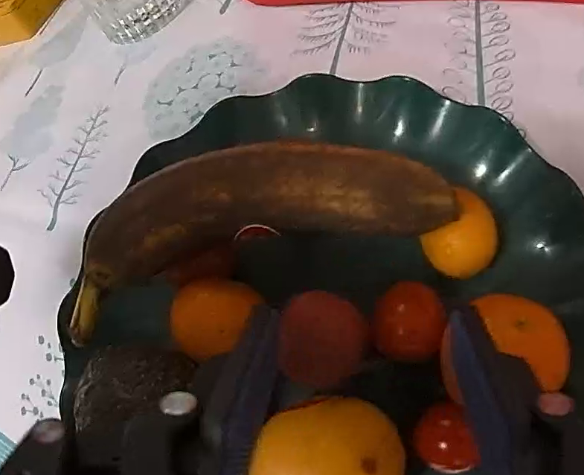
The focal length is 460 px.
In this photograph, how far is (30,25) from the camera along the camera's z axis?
1.261 feet

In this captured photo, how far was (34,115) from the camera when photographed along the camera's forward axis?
12.71 inches

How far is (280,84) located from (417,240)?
13.0 centimetres

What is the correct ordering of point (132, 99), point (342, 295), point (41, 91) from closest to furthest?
point (342, 295)
point (132, 99)
point (41, 91)

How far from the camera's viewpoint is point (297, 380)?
0.530 ft

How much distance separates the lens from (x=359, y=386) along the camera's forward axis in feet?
0.569

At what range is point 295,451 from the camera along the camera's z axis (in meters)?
0.128

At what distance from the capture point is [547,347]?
0.127m

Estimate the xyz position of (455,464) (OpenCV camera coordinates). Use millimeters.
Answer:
(54, 81, 137)

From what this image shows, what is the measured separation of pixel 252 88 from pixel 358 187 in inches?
5.64

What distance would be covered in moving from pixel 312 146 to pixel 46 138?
0.247m

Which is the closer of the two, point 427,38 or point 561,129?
point 561,129

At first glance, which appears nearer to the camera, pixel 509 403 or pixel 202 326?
pixel 509 403

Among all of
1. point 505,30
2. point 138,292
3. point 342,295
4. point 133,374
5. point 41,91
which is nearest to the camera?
point 133,374

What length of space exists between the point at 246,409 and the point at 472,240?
10.8cm

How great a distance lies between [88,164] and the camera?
0.909ft

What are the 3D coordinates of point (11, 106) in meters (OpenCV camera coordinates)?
(-0.259, -0.108, 0.344)

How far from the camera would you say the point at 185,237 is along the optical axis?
0.161m

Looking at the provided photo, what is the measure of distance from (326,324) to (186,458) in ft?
0.290

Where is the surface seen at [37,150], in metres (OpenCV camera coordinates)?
(-0.196, -0.060, 0.303)

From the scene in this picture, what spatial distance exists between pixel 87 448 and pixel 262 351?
0.048 metres

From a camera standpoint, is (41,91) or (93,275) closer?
(93,275)

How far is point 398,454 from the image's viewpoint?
0.132 m
